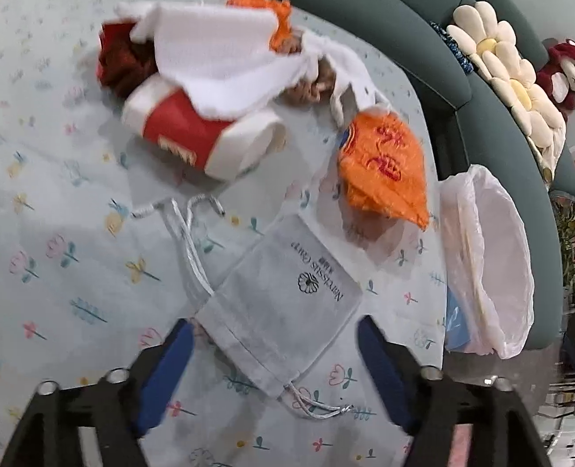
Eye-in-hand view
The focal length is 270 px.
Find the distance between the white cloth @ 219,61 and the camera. 143mm
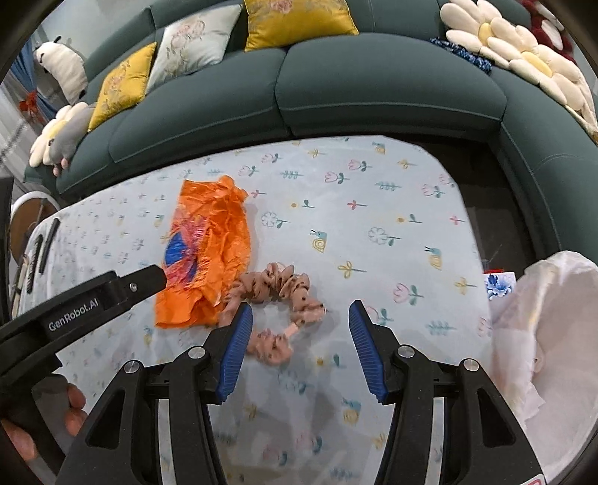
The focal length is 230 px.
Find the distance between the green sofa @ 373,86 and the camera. 447mm
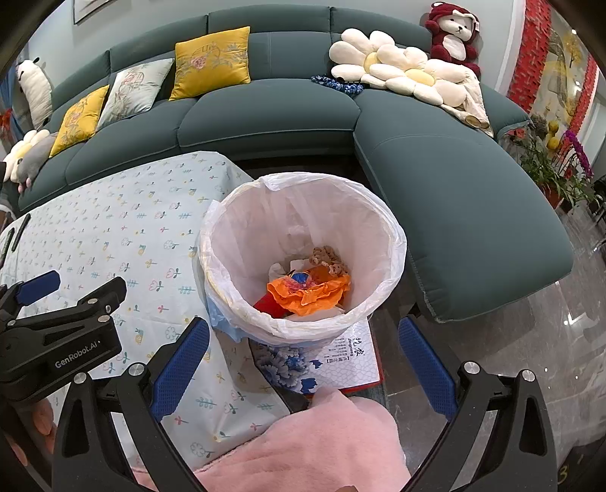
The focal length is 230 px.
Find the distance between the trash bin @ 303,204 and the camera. 380mm
